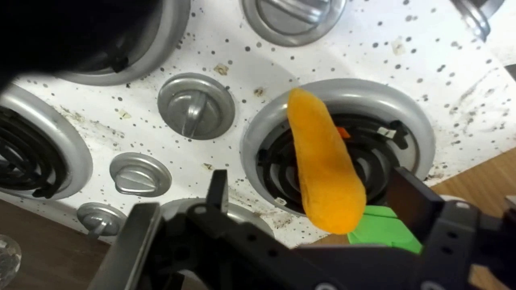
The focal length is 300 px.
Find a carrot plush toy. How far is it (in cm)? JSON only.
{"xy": [326, 165], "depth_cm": 15.7}
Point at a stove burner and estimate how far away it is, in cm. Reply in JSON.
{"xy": [252, 137], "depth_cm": 20.8}
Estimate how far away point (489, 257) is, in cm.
11.7
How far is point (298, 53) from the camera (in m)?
0.17
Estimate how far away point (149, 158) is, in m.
0.24
